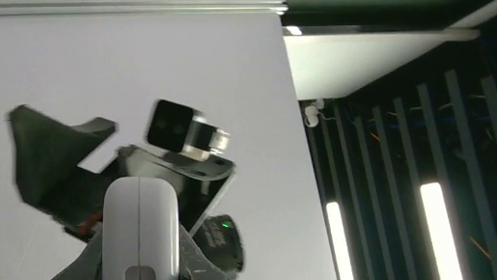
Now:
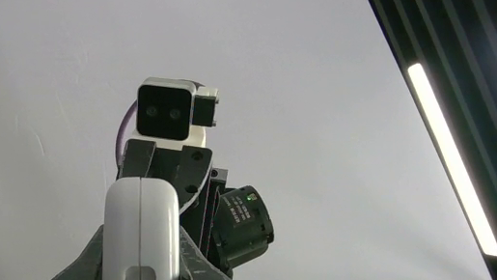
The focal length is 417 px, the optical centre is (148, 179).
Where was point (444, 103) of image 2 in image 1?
[350, 243]
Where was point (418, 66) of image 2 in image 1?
[335, 204]
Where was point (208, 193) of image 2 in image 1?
moved
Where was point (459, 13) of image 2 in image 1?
[374, 170]
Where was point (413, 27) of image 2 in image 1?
[337, 171]
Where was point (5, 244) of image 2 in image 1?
out of view
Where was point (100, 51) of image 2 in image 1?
[69, 104]
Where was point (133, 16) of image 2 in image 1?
[107, 84]
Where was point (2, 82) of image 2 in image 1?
out of view
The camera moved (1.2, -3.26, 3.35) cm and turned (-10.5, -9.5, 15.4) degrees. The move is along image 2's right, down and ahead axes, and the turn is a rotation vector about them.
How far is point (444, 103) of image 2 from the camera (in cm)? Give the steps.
In image 1: (350, 243)
Lens distortion: small
With the camera's turn undone = (350, 243) rotated by (10.5, 9.5, -15.4) degrees = (444, 98)
Shift in y = 98 - 103 = -5 px, too small to triangulate
Estimated depth ≈ 227.3 cm
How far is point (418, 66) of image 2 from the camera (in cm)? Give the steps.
In image 1: (335, 204)
Lens distortion: small
With the camera's turn undone = (335, 204) rotated by (10.5, 9.5, -15.4) degrees = (418, 60)
Shift in y = 60 - 66 = -6 px, too small to triangulate
Estimated depth ≈ 234.8 cm
